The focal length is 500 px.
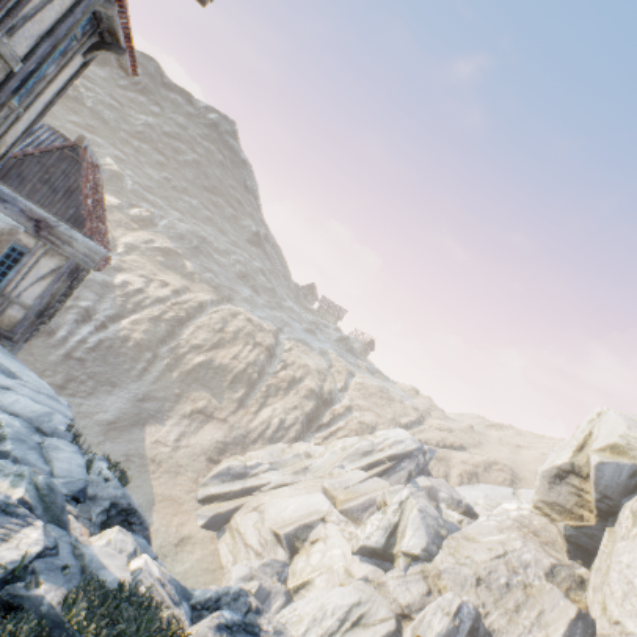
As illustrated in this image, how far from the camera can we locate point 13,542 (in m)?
7.05

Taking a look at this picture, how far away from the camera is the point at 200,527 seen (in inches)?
1319

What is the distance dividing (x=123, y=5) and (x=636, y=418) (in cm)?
3540

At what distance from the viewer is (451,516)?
32974 millimetres

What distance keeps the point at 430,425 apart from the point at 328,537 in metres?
34.7

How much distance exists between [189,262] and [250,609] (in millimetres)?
61380

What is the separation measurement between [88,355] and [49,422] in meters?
32.0

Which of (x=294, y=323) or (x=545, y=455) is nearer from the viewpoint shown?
(x=545, y=455)

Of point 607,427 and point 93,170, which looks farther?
point 607,427

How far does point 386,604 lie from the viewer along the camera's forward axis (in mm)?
26877

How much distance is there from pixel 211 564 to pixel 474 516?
1649cm

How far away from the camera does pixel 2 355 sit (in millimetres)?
14338

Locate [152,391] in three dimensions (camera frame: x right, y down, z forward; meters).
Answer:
(-12.84, 5.61, 42.97)

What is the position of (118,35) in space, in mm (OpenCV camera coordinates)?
(-3168, -4594, 8198)

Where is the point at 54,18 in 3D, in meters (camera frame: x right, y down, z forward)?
(-2.29, -2.66, 4.53)

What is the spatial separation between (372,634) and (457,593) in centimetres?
445

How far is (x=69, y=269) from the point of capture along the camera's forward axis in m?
16.4

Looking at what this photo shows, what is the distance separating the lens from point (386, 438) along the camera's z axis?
4099cm

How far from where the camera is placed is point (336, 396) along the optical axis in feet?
197

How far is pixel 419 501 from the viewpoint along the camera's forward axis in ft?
107

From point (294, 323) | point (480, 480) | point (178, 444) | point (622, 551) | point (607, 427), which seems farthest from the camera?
point (294, 323)

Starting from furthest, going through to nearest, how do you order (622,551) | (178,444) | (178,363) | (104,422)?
(178,363) > (178,444) > (104,422) > (622,551)

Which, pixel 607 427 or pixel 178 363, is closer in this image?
pixel 607 427
